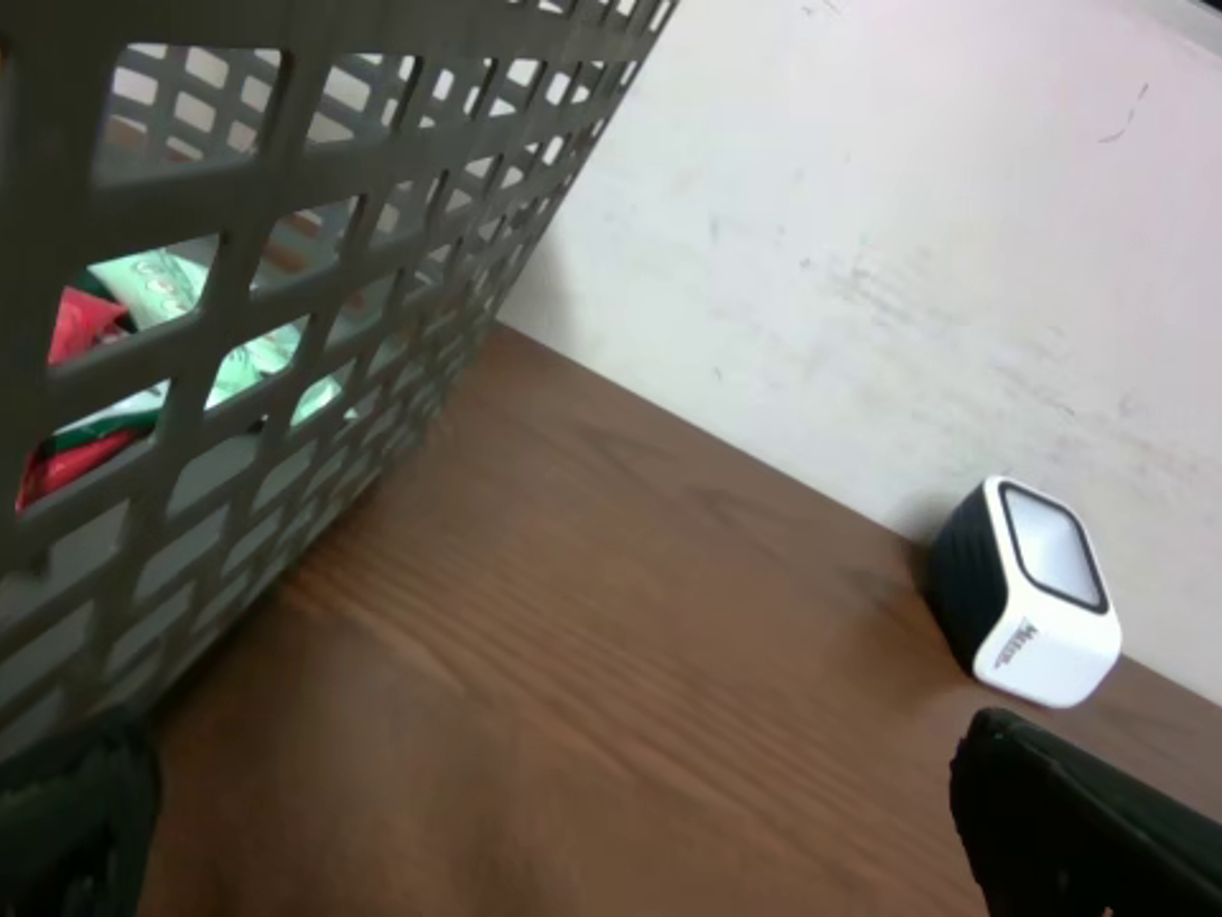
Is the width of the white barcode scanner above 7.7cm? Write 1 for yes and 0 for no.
1
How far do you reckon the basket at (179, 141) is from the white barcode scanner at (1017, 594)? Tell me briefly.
Just about 51.5cm.
